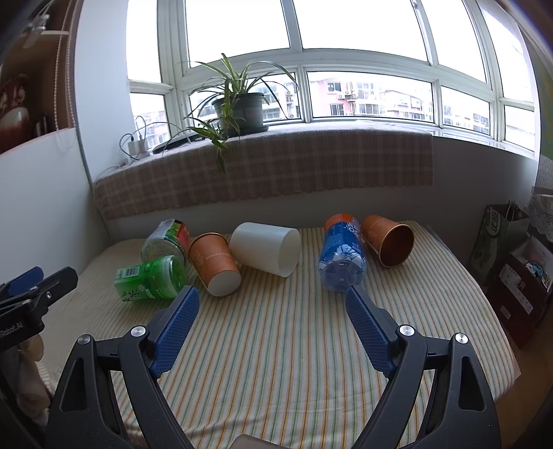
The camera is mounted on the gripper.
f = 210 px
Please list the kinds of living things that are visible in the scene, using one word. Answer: Plant
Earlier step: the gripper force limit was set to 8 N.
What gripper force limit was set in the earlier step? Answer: The gripper force limit was set to 8 N.
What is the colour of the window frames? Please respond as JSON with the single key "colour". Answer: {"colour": "white"}
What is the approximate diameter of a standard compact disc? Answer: About 12 centimetres
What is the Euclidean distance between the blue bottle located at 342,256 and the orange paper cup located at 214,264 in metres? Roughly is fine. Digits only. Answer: 0.17
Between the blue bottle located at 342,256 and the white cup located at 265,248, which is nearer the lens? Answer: blue bottle
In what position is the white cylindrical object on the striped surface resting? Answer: Lying on its side
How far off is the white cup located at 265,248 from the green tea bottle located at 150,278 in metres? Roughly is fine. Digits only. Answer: 0.17
